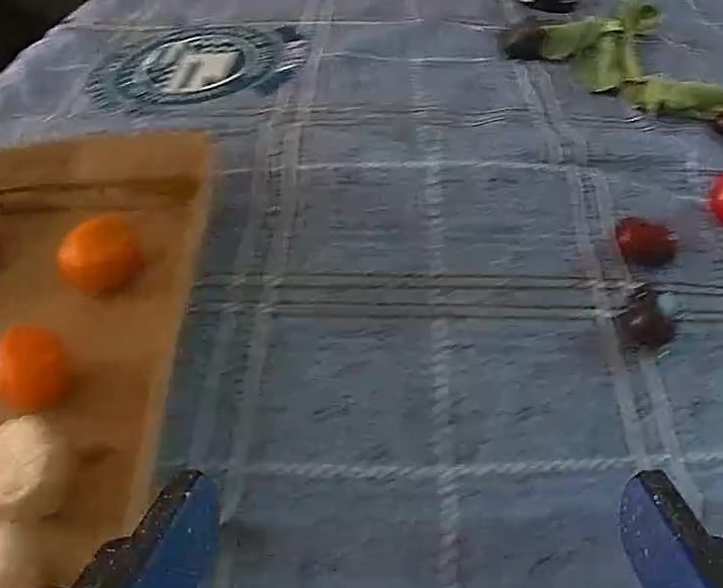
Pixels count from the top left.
Q1. I'd like to know the distance between the blue cloth at (425, 341) and the round badge at (198, 68).
A1. The blue cloth at (425, 341) and the round badge at (198, 68) are 27.6 cm apart.

Q2. Farther one, the blue cloth at (425, 341) or the round badge at (198, 68)?
A2. Between the blue cloth at (425, 341) and the round badge at (198, 68), the one lying at greater depth is the round badge.

Q3. what is distance of the point at (488, 515) to the camera
A3. Measured from the camera, the point at (488, 515) is 18.7 cm away.

